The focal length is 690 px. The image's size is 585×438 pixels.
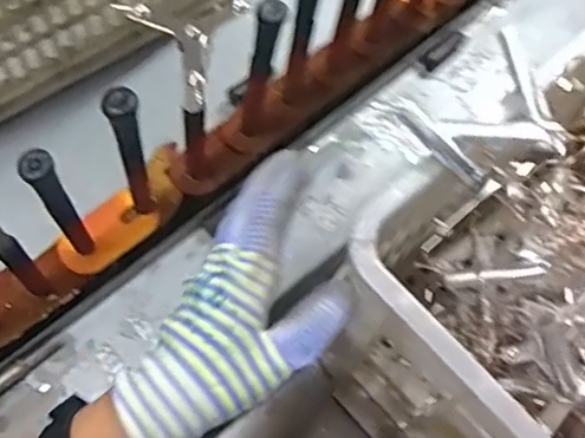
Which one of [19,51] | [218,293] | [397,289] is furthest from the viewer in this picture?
[19,51]

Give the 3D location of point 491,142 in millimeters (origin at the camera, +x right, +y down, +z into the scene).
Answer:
(131, -51, 497)

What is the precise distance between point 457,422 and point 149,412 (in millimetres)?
258

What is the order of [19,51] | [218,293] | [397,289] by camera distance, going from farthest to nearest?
[19,51] > [397,289] > [218,293]

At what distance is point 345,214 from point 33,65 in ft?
1.025

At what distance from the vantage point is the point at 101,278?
0.542m

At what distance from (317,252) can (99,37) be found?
0.284m

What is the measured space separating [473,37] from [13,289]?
46.9cm

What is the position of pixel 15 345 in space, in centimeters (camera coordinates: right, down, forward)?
(-21.4, 9.8, 50.5)

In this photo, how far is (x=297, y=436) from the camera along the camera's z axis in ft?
2.208

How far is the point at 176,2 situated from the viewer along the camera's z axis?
25.90 inches

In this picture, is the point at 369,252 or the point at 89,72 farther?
the point at 89,72

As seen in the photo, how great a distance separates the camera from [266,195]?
0.375 metres

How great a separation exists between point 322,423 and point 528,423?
29.0 cm

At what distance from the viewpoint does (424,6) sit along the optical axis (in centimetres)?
65.3

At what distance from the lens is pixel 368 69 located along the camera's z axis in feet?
2.140

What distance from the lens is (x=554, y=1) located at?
2.340 ft

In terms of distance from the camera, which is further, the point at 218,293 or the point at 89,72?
the point at 89,72

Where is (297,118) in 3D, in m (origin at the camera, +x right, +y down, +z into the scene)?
(0.002, -0.086, 0.606)

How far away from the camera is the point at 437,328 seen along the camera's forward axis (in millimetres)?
441

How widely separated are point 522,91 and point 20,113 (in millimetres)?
420

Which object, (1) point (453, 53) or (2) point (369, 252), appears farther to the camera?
(1) point (453, 53)

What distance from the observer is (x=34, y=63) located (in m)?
0.610
